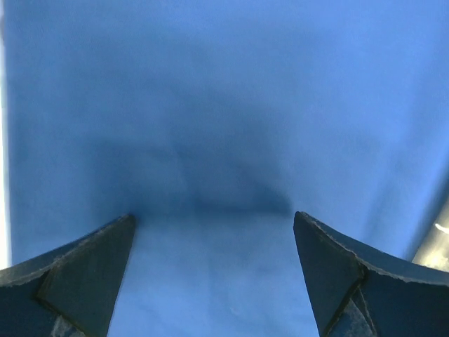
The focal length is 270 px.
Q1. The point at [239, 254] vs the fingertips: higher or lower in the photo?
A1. Lower

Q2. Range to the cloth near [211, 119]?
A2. ~137 mm

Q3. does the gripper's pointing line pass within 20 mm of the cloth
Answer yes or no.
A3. No

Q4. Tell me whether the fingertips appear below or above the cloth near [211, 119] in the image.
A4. Below

